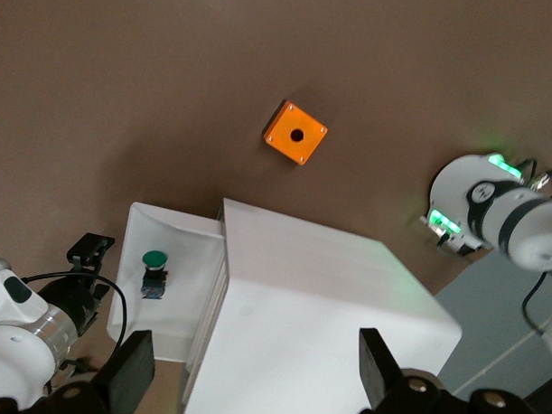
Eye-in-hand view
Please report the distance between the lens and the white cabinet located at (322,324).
Roughly 43.9 cm from the viewpoint.
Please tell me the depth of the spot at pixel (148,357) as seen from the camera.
Estimated at 14.5 cm.
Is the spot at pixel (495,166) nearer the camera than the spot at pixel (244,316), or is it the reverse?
The spot at pixel (244,316) is nearer the lens.
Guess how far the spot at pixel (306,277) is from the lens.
Roughly 47.0 cm from the viewpoint.
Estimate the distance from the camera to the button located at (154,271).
Somewhere near 58.3 cm.
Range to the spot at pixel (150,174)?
The spot at pixel (150,174) sits about 62.3 cm away.
